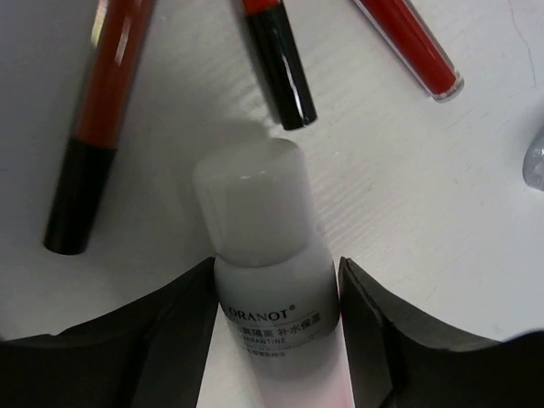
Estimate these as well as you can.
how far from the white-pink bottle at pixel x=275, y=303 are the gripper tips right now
1.2 in.
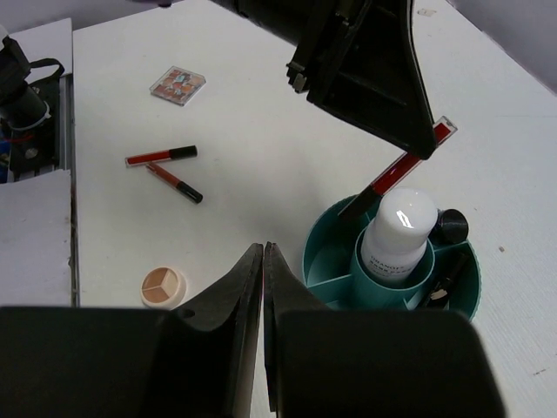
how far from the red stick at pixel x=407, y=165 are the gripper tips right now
5.3 in.
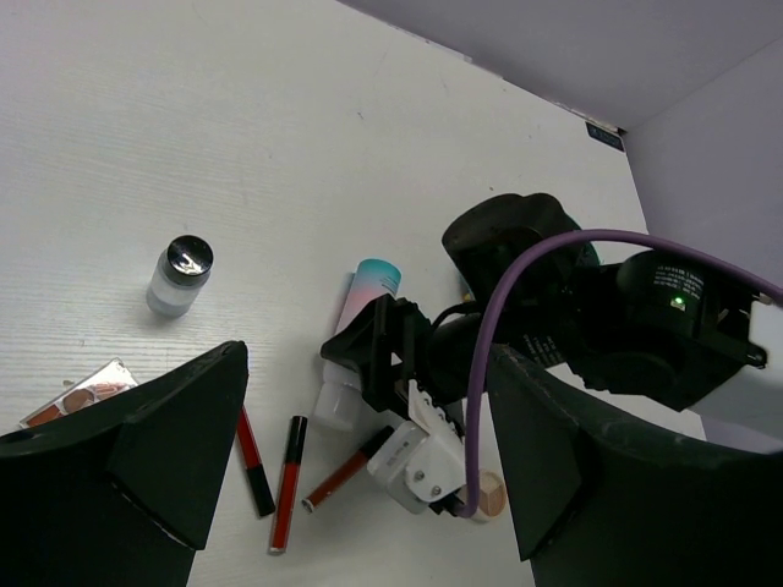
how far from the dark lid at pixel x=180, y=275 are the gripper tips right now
8.3 in.
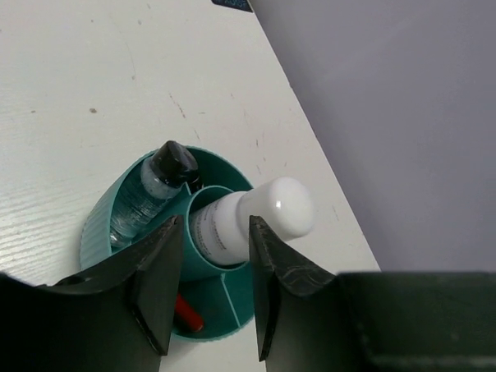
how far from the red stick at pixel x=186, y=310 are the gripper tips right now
4.2 in.
